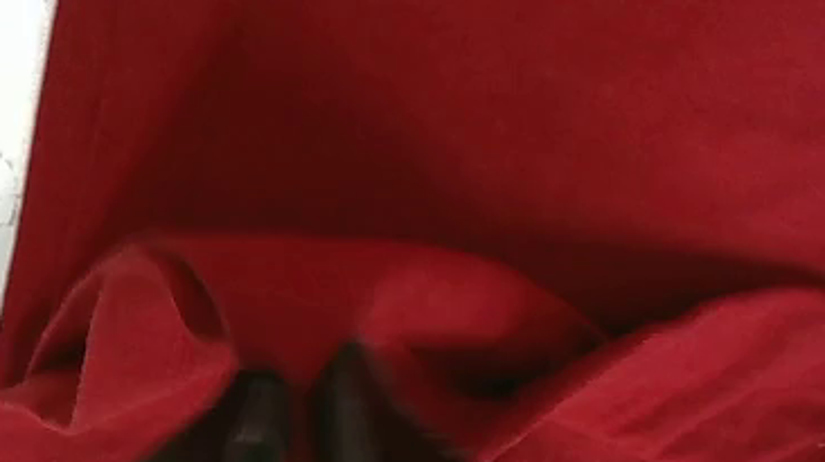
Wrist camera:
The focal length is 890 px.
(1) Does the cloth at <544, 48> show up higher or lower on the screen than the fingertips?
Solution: higher
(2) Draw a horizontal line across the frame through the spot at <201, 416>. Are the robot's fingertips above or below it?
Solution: above
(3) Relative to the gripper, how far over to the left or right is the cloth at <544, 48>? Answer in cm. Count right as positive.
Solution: +5.2
